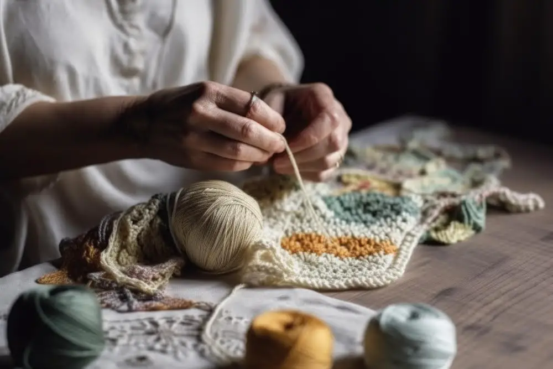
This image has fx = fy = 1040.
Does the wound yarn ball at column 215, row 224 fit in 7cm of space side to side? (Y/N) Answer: N
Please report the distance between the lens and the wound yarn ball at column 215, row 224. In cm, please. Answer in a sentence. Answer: It's about 95.5cm away.
